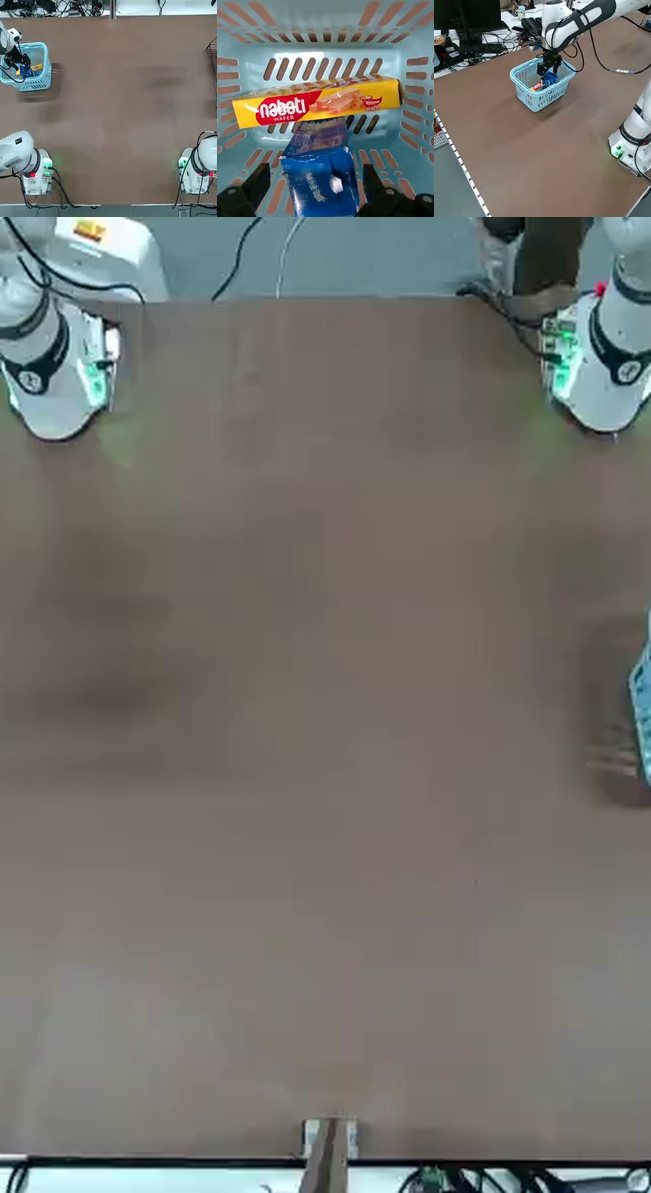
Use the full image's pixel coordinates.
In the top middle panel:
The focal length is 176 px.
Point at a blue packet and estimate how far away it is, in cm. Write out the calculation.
Position in the image: (321, 185)
Endpoints: (285, 175), (353, 164)
Size in pixels = sqrt((353 - 285)^2 + (175 - 164)^2) = 69 px
Physical size ≈ 5.3 cm
Depth = focal length * physical size / size in pixels = 176 * 5.3 / 69 = 13.5 cm
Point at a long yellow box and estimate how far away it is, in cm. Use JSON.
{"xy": [317, 103], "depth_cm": 20.5}
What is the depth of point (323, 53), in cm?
28.4
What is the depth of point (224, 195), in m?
0.095
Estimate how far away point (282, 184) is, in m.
0.218
